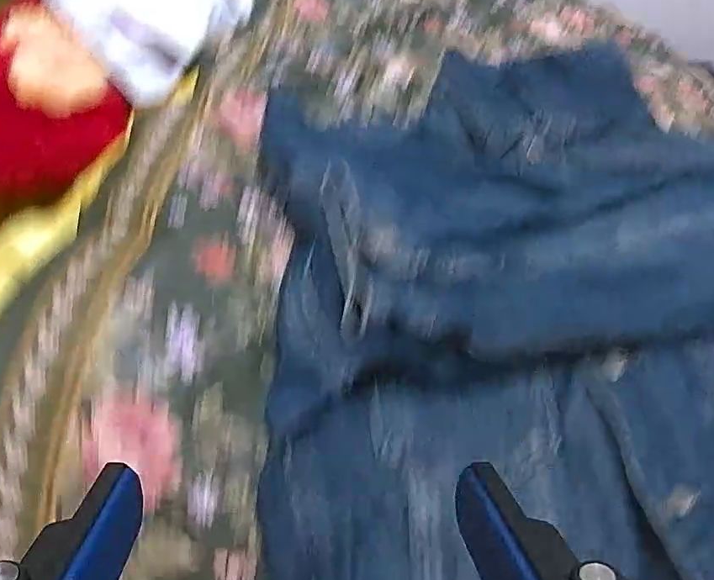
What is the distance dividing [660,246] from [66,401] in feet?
1.27

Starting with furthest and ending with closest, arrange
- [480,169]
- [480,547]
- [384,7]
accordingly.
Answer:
1. [384,7]
2. [480,169]
3. [480,547]

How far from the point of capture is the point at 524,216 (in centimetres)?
37.2

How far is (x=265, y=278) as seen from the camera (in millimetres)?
272

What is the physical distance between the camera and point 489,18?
0.61 m

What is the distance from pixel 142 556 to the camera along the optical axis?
0.19m

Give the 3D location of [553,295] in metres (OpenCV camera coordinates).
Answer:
(0.120, 0.002, 0.299)

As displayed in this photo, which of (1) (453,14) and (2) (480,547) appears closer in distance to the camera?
(2) (480,547)

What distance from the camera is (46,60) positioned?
0.38 m

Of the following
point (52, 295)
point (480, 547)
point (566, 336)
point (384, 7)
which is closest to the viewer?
point (480, 547)

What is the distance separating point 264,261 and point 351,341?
73 mm

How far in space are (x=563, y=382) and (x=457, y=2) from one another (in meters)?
0.54

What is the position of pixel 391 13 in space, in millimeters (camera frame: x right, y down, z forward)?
(49, -333, 560)

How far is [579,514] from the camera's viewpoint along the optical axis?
231 millimetres

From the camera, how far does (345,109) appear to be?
41.0 cm

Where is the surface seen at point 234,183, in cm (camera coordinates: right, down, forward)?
(-7.4, -6.7, 30.9)

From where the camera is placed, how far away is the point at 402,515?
0.23 metres

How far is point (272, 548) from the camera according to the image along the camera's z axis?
199 mm

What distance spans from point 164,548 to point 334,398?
0.337 ft

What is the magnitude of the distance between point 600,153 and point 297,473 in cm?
35.0

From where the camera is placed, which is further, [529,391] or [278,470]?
[529,391]

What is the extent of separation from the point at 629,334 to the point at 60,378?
1.037 ft

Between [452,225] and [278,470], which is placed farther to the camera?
[452,225]
